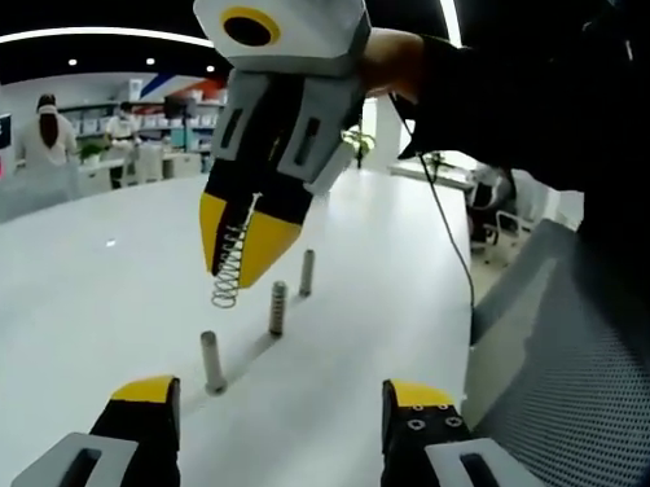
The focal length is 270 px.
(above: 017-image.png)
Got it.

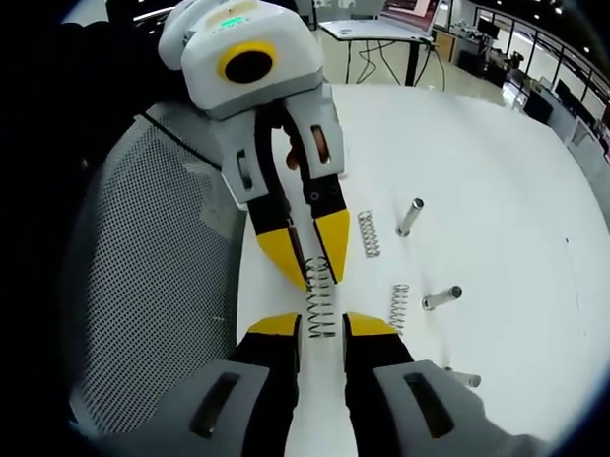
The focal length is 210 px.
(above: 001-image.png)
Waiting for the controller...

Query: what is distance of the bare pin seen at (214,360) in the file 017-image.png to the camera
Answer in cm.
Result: 16.7 cm
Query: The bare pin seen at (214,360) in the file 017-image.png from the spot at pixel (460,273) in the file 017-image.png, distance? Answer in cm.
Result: 42.6 cm
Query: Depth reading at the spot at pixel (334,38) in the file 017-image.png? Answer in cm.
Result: 9.6 cm
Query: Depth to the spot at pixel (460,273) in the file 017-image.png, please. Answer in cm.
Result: 44.7 cm
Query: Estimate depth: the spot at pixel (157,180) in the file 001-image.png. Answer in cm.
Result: 17.8 cm
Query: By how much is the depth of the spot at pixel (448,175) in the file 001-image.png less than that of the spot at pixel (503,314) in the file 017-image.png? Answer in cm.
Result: 4.3 cm
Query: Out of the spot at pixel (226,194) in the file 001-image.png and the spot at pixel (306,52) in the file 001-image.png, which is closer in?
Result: The spot at pixel (306,52) in the file 001-image.png
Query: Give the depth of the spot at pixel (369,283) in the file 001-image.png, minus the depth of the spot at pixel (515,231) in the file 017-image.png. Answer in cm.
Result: -311.9 cm
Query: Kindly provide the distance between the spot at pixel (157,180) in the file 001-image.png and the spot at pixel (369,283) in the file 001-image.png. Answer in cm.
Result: 24.7 cm
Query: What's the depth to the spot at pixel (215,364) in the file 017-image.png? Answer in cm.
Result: 16.9 cm
